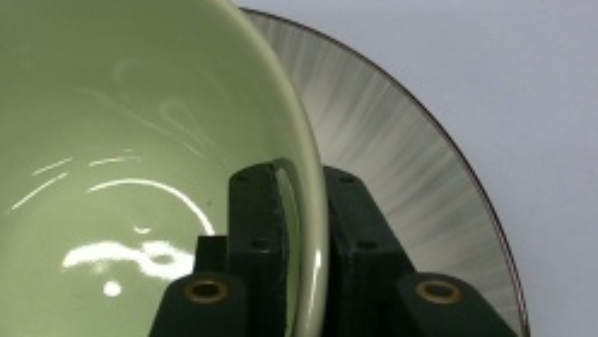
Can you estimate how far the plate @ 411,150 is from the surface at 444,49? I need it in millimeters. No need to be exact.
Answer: 57 millimeters
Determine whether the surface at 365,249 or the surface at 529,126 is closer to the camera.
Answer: the surface at 365,249
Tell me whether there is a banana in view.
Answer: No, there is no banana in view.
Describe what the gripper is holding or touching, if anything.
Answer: The gripper's jaws are around the rim of a light green bowl.
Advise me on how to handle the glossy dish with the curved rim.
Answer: Grip it gently by the rim and keep it level, since it may be breakable.
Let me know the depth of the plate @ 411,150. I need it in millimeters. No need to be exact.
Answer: 132 millimeters
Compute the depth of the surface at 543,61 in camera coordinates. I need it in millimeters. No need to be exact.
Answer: 171 millimeters
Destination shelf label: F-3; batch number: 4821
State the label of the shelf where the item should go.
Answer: F-3
